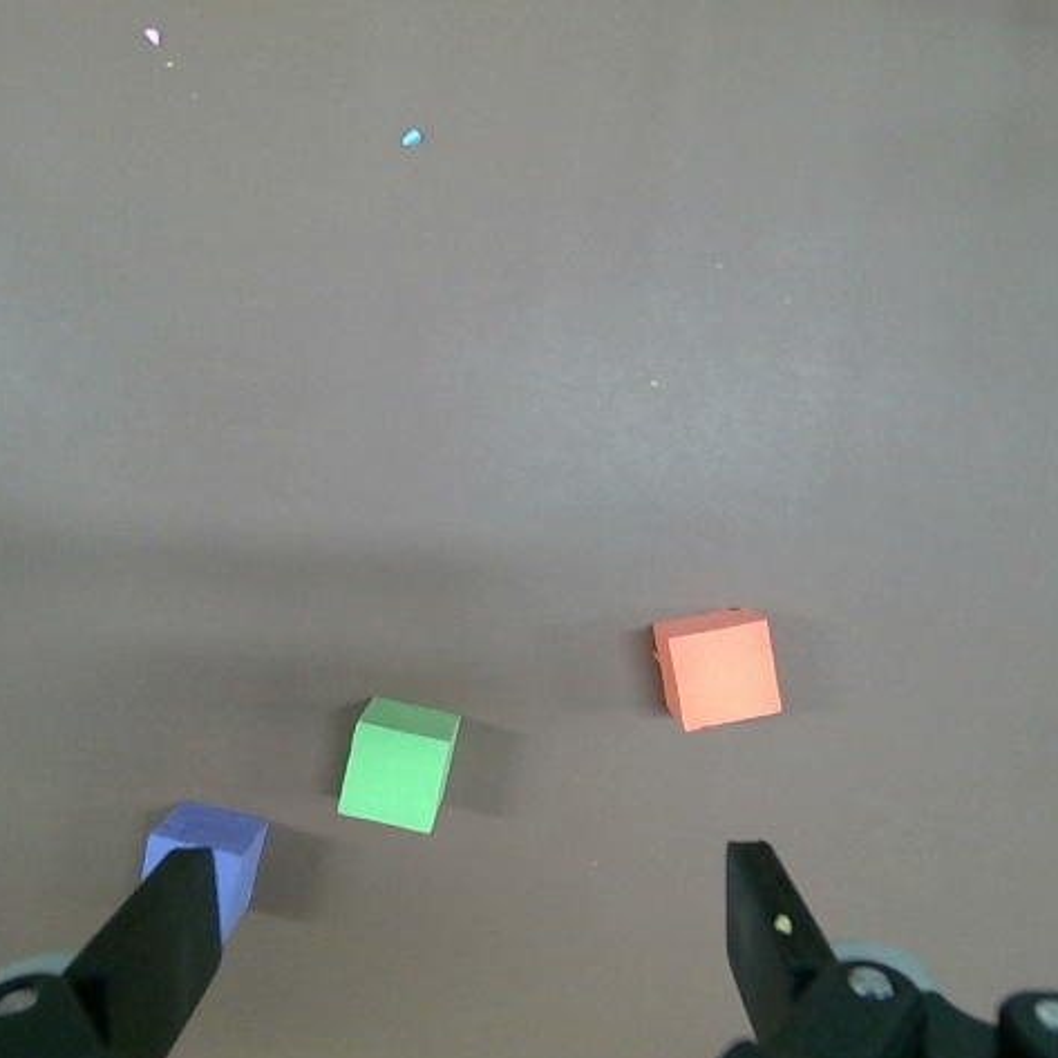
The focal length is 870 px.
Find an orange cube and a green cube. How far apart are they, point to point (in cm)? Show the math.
Orange cube: pixel (716, 658), depth ≈ 52.0 cm
Green cube: pixel (403, 743), depth ≈ 52.6 cm
Offset in the image plane ≈ 19.6 cm
Depth offset = 52.6 − 52.0 = 0.6 cm
Distance = √(offset in the image plane² + depth offset²) = √(19.6² + 0.6²) = 19.6 cm
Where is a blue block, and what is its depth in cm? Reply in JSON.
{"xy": [235, 837], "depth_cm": 55.3}
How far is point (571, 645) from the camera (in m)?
0.580
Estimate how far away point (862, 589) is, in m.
0.578
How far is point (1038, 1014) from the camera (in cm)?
9.7
